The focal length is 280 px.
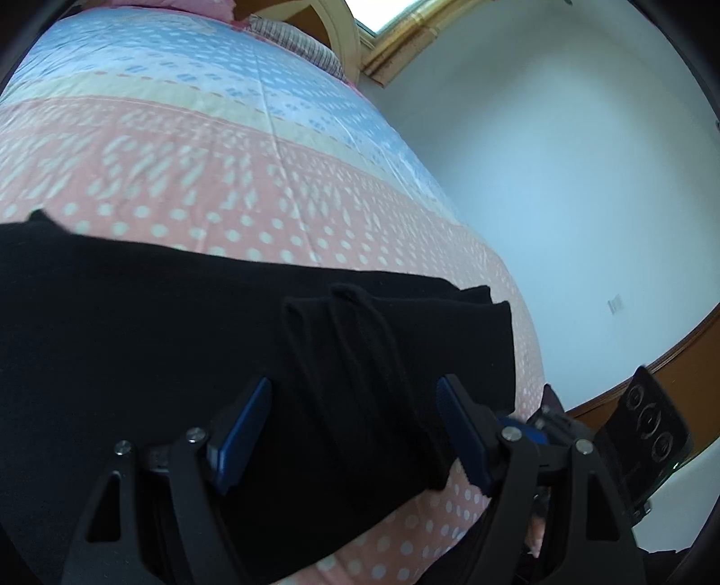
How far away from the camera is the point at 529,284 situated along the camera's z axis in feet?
4.448

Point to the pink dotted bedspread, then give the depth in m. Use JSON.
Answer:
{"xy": [224, 179], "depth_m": 0.180}

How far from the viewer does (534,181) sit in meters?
1.282

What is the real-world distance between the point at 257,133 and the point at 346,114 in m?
0.457

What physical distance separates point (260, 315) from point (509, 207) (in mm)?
1744

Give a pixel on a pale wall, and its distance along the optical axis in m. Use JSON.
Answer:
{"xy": [562, 179], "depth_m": 1.154}

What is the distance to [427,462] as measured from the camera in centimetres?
15.1

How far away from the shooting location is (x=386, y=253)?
0.272 m

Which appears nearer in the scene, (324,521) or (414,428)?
(324,521)

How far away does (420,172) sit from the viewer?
28.92 inches

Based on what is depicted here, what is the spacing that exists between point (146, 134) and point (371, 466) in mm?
285

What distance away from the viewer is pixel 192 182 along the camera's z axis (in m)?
0.157

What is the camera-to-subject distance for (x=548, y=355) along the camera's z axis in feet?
4.232

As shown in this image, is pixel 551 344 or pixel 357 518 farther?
pixel 551 344

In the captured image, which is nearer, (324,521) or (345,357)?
(324,521)

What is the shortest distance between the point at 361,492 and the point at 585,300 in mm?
1667

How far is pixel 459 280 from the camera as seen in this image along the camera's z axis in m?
0.386

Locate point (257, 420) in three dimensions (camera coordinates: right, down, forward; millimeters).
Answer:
(-35, 42, 92)

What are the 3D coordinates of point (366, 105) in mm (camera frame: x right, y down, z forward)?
(63, -869, 950)
